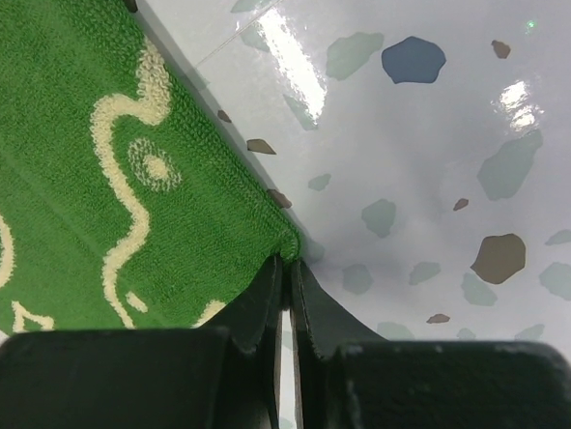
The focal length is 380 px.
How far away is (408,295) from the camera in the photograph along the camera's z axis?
0.143 meters

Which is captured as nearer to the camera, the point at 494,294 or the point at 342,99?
the point at 342,99

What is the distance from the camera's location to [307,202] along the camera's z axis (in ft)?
0.436

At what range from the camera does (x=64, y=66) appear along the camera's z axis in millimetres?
127

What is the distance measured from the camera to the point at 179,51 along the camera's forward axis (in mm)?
116

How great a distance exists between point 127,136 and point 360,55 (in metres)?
0.084

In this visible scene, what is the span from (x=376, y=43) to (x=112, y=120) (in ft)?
0.297

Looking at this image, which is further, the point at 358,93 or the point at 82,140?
the point at 82,140

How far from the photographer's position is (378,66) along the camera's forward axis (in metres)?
0.102

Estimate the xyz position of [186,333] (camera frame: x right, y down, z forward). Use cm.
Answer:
(-0.9, 1.1, 3.4)

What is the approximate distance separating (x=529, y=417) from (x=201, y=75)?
116mm

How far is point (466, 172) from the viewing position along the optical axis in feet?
0.365

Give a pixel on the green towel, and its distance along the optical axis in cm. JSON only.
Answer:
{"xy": [61, 146], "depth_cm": 14.5}

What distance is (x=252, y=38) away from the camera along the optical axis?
0.107 m

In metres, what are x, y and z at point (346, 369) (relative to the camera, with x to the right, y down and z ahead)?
(0.005, 0.014, 0.033)

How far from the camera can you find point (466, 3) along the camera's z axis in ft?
0.292
